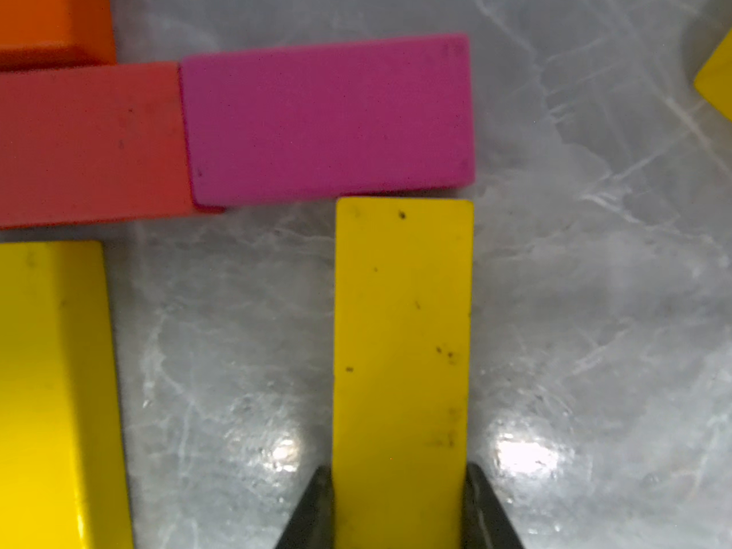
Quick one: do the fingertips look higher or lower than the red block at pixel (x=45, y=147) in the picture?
lower
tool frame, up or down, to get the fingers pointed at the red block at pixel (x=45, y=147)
up
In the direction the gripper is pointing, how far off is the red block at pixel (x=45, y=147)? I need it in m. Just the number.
0.020
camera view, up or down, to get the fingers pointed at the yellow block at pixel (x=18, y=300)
up
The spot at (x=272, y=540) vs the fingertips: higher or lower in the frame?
lower
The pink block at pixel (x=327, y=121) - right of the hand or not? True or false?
false
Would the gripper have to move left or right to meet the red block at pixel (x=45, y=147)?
left
